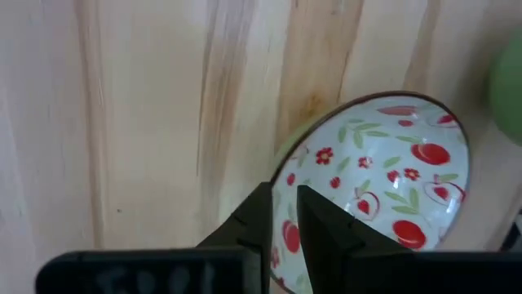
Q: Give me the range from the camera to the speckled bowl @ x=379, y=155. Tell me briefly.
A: 16.5 centimetres from the camera.
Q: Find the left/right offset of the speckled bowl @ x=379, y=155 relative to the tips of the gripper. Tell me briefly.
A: I'd say 6.3 centimetres right.
